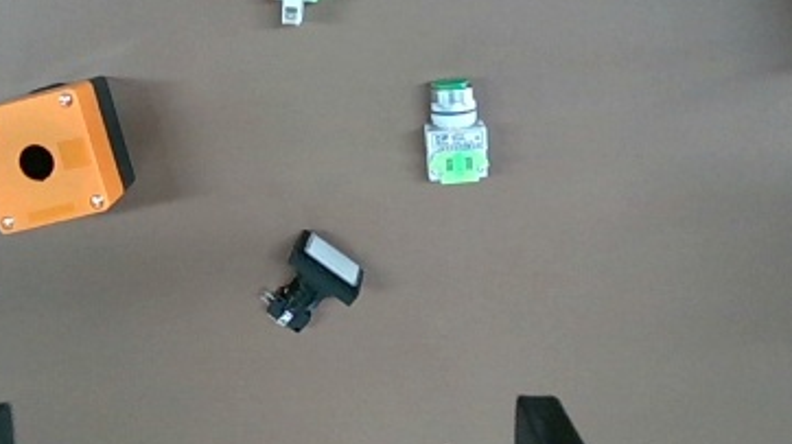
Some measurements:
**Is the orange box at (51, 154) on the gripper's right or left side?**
left

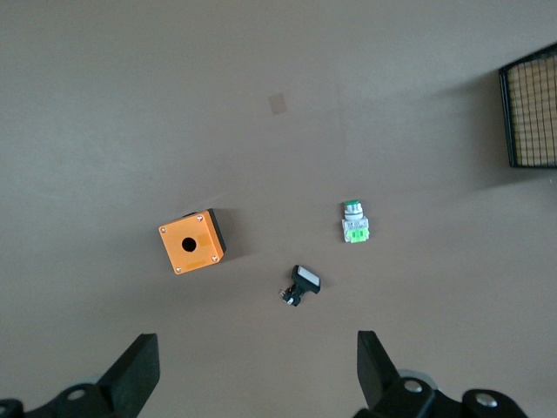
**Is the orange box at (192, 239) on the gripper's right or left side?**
left

